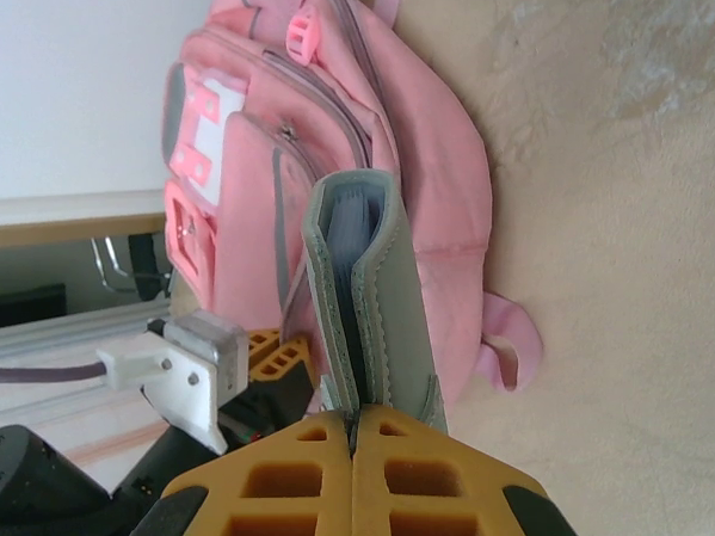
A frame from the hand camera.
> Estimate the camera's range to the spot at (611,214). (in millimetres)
231 mm
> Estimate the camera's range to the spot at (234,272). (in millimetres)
355 mm
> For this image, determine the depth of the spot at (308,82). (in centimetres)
29.2 cm
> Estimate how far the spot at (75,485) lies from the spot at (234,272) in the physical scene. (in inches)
7.1 in
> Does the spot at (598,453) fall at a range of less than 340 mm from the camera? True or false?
True
